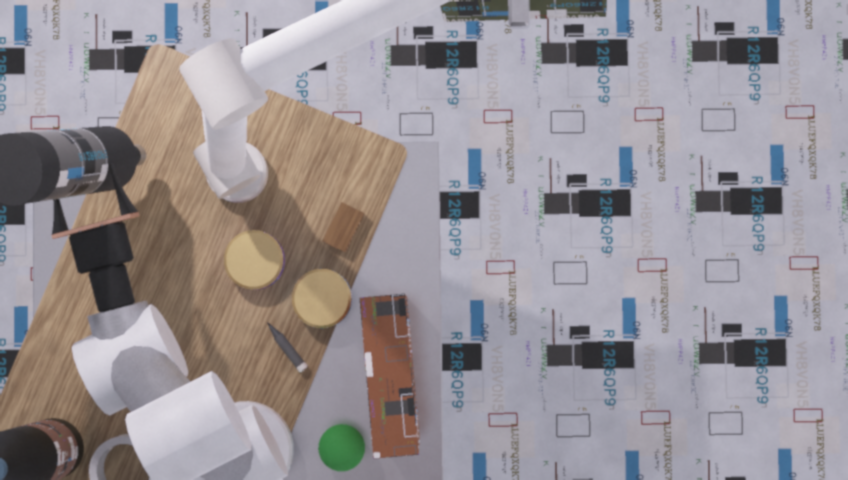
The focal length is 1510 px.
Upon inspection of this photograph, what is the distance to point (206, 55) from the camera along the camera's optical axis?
5.095ft

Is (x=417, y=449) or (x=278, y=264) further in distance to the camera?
(x=278, y=264)

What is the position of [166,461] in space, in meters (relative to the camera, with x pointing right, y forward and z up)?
(-0.301, 1.772, -0.259)

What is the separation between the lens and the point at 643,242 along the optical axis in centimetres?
285.3

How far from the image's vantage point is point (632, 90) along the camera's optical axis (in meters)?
2.87

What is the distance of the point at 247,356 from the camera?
2.19 m

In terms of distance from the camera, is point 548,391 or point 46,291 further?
point 548,391

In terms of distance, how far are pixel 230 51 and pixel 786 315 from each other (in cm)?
159.3

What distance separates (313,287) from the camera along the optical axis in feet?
7.08

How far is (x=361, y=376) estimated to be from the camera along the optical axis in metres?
2.19

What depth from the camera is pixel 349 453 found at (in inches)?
83.42

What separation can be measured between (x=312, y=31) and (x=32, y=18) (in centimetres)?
144.6

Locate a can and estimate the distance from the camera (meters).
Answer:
(254, 260), 2.159 meters

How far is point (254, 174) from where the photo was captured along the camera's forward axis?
2.05m

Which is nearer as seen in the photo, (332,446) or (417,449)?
(417,449)

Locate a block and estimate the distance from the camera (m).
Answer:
(343, 227), 2.177 m

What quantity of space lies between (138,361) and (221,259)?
12.53 inches

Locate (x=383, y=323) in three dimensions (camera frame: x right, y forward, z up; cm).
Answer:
(-5.1, 189.9, -10.5)

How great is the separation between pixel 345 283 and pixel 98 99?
92.9 centimetres
